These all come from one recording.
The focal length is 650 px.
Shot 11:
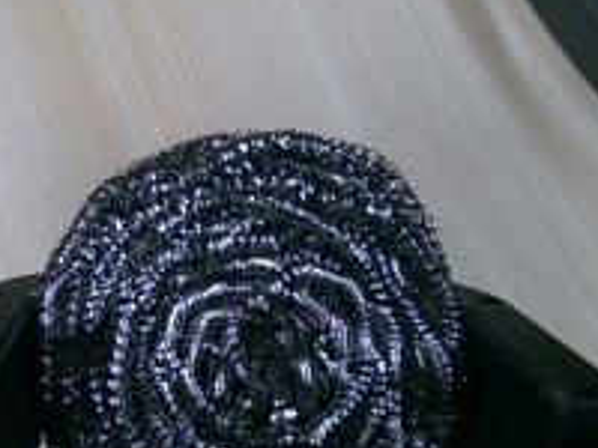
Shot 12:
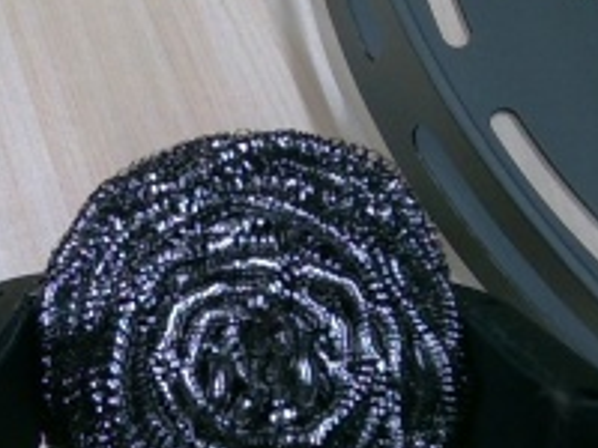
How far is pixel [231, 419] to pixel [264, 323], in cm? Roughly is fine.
1 centimetre.
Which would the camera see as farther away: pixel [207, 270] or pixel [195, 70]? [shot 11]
Pixel [195, 70].
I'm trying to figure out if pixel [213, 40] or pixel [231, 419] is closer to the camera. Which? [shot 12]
Pixel [231, 419].
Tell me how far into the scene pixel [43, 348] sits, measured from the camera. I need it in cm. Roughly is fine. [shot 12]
7 centimetres.
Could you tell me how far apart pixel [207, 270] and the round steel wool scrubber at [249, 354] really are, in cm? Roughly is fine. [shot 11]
1 centimetre.
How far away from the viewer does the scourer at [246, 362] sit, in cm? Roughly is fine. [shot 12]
6 centimetres.
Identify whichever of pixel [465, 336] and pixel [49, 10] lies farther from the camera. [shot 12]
Pixel [49, 10].
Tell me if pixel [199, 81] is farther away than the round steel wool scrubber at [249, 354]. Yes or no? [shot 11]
Yes.
